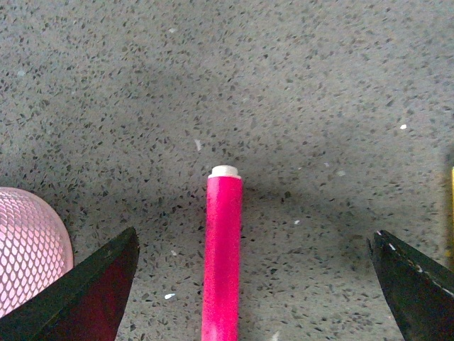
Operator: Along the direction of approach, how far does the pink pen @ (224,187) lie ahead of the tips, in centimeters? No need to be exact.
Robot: Still 3 cm.
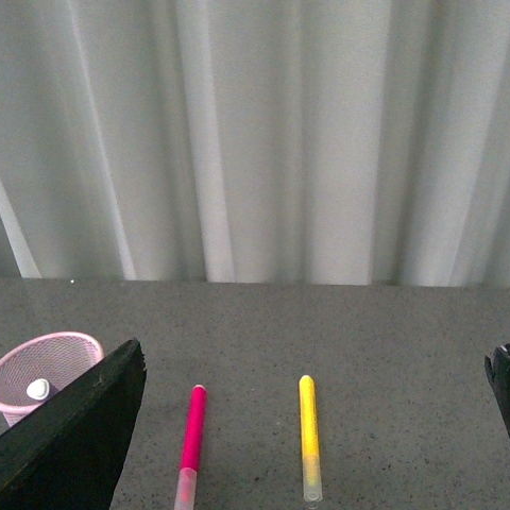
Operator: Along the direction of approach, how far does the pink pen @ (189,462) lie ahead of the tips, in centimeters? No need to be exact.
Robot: Still 16 cm.
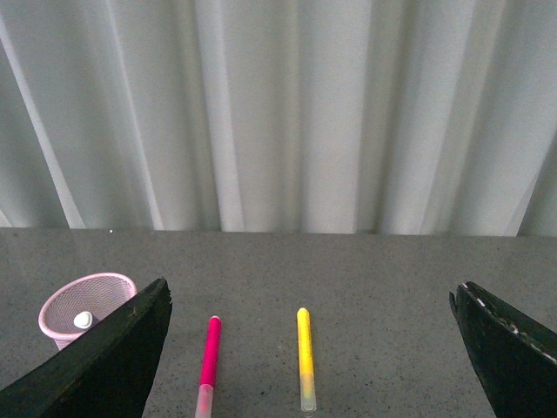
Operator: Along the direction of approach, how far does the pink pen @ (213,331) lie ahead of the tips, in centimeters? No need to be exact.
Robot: Still 23 cm.
